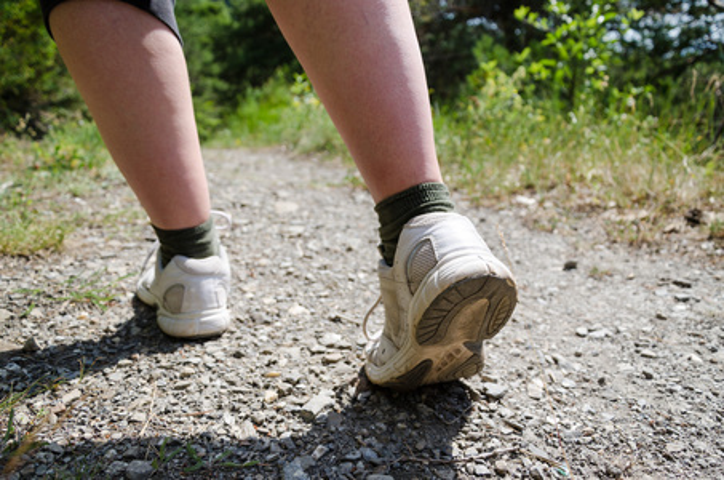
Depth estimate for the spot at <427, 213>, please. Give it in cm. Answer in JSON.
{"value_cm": 56.2}

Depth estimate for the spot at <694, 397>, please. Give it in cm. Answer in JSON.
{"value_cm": 67.1}

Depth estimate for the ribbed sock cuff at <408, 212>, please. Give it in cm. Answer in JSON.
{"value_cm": 56.6}

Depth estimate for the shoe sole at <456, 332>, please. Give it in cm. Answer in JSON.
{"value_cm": 56.0}

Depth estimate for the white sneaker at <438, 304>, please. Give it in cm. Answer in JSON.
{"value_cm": 53.2}

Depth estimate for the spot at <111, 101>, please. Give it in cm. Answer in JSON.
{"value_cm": 64.3}

